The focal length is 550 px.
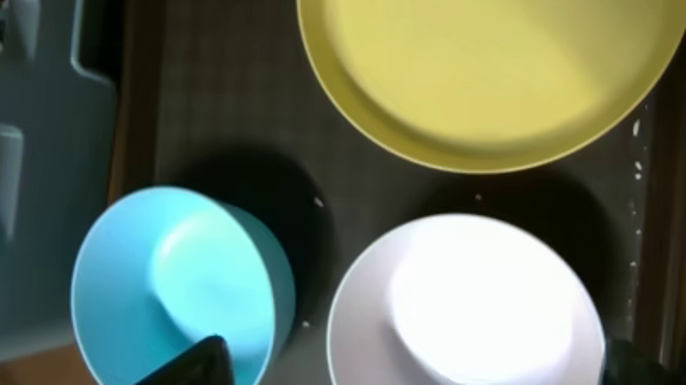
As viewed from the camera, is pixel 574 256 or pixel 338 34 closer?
pixel 574 256

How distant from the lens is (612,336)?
247 millimetres

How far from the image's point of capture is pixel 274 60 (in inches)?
12.17

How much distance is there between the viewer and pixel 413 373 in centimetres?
27.6

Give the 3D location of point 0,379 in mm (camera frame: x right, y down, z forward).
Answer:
(-226, 125, 397)

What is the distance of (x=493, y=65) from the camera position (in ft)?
0.859

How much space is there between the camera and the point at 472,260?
0.867 ft

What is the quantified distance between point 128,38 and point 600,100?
265 mm

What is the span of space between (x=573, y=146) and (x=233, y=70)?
7.46 inches

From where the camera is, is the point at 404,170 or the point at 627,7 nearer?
the point at 627,7

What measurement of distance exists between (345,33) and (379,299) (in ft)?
0.453

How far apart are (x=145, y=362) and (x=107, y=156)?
4.84 inches

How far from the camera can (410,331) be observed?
27.9 centimetres

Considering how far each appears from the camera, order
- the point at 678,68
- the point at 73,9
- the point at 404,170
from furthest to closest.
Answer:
the point at 73,9 → the point at 404,170 → the point at 678,68

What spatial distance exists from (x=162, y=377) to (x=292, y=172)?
225mm

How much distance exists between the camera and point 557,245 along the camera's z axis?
0.838 ft

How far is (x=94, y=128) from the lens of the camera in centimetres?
33.8

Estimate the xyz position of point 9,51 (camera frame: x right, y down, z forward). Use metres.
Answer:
(-0.165, -0.071, 0.294)

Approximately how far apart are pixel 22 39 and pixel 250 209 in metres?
0.142

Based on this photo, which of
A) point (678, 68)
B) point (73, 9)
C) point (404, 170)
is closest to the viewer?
point (678, 68)

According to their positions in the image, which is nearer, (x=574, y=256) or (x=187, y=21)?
(x=574, y=256)

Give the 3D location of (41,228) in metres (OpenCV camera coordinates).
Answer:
(-0.163, 0.019, 0.323)

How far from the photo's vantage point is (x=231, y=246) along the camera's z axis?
0.319 m
